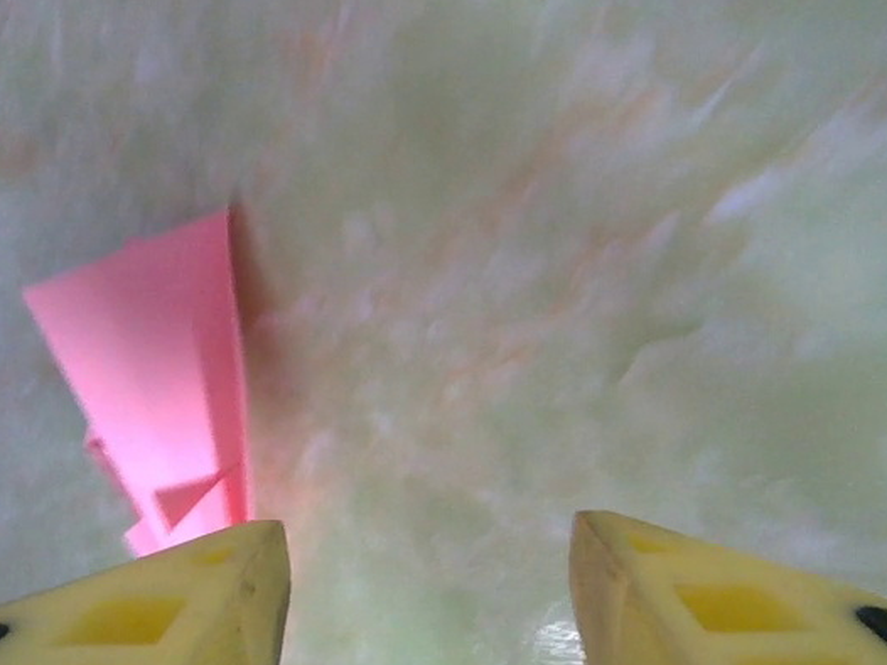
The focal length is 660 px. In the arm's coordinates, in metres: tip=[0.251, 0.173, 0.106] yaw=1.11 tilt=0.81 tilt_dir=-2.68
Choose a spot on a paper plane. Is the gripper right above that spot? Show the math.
Paper plane: pixel (140, 328)
Spot straight below the gripper: (671, 433)
Error right in the picture: about -0.176 m
Error up in the picture: about 0.028 m
Picture right, in the arm's axes = (cos(yaw), sin(yaw)) = (cos(1.11), sin(1.11)) = (0.445, 0.896)
Picture up, in the arm's axes = (-sin(yaw), cos(yaw)) = (-0.896, 0.445)
Move = error right * picture right + error up * picture up = -0.176 * (0.445, 0.896) + 0.028 * (-0.896, 0.445) = (-0.103, -0.145) m
Target = tip + move = (0.251, 0.173) + (-0.103, -0.145) = (0.148, 0.028) m
Length of the move = sqrt((-0.103)^2 + (-0.145)^2) = 0.178 m
Lined up (within 0.02 m)? 0.178 >= 0.02, so no
